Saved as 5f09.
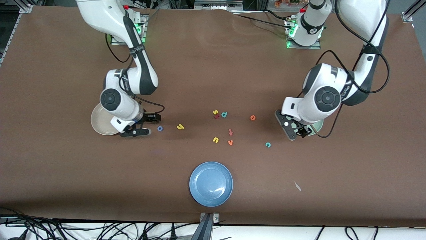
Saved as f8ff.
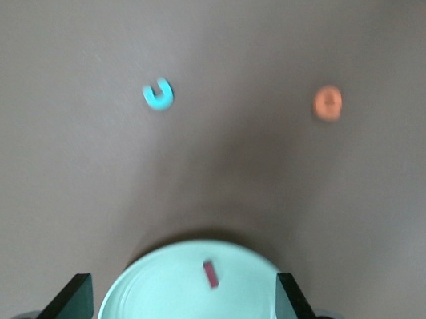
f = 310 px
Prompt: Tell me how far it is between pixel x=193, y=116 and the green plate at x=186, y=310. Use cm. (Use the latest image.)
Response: 19.5 cm

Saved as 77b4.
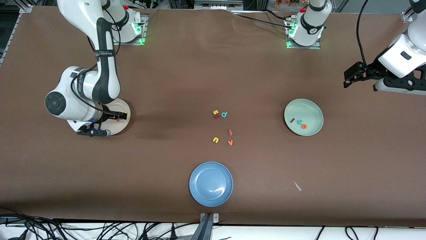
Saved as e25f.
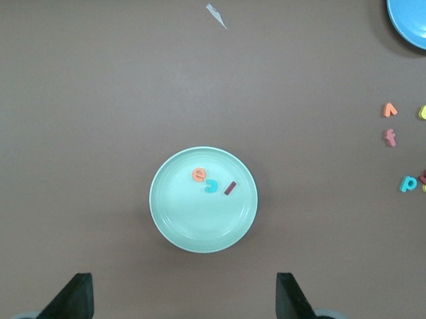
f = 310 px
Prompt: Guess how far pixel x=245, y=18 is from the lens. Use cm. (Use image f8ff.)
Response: 27.2 cm

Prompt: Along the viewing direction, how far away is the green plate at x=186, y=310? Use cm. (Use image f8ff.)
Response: 31.3 cm

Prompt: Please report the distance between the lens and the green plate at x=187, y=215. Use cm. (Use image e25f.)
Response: 58.4 cm

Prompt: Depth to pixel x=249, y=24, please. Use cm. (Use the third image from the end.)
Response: 27.3 cm

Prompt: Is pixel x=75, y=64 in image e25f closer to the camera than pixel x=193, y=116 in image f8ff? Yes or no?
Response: no

